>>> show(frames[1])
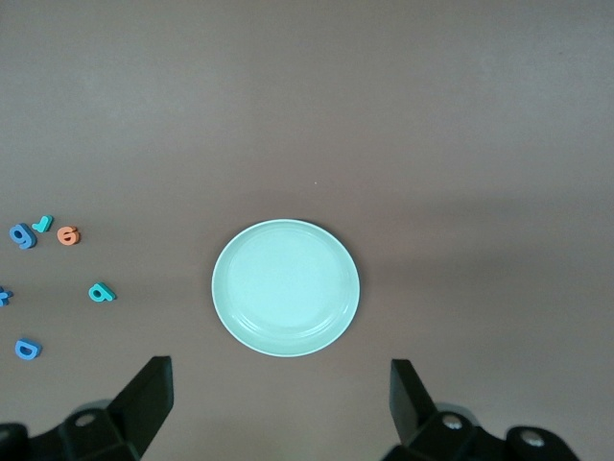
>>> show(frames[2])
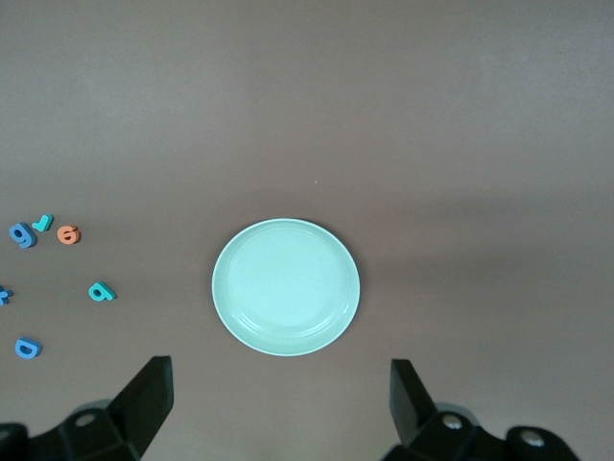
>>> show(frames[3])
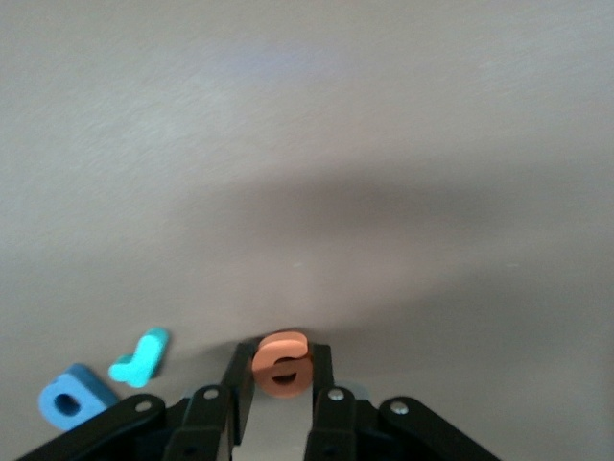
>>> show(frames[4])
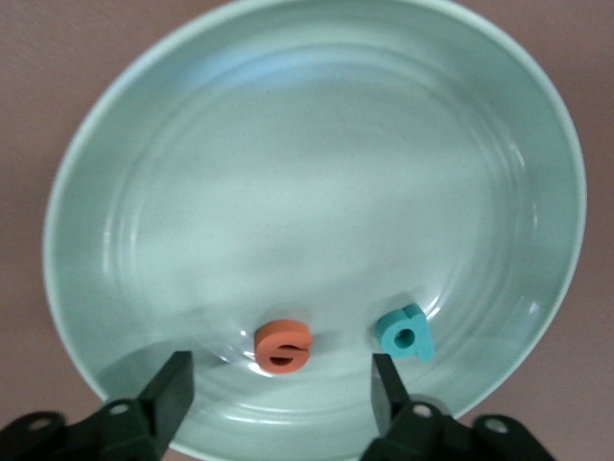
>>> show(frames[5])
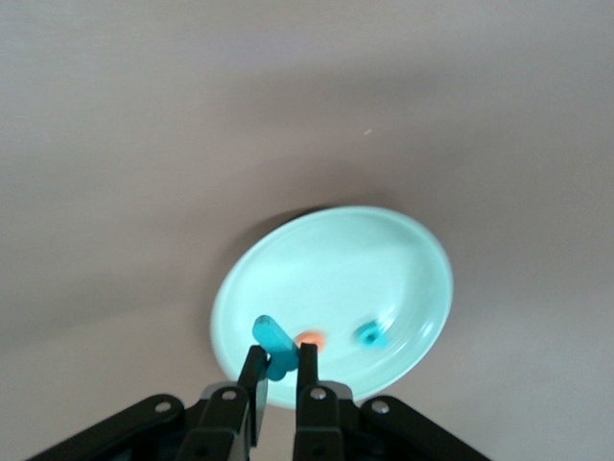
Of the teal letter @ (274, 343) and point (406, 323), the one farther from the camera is point (406, 323).
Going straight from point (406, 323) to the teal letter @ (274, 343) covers 22.1 cm.
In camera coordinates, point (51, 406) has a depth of 31.8 cm.
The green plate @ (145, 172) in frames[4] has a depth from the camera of 12.7 cm.
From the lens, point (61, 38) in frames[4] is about 11.6 cm away.
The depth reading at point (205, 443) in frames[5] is 9.0 cm.
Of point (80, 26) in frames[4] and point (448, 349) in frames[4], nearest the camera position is point (80, 26) in frames[4].
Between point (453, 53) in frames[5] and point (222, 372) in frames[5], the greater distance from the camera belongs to point (222, 372) in frames[5].
